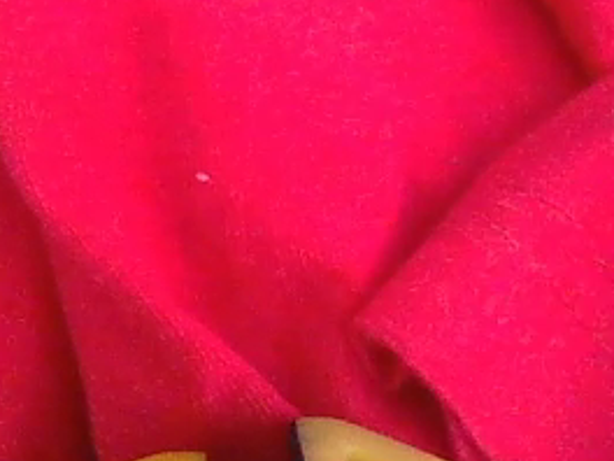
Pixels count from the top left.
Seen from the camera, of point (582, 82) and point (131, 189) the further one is point (582, 82).
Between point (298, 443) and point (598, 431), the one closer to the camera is point (298, 443).
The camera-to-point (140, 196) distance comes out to 86 millimetres.
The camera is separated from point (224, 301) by 92 millimetres.
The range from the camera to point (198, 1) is 87 millimetres.
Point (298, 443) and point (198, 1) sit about 44 millimetres from each other.
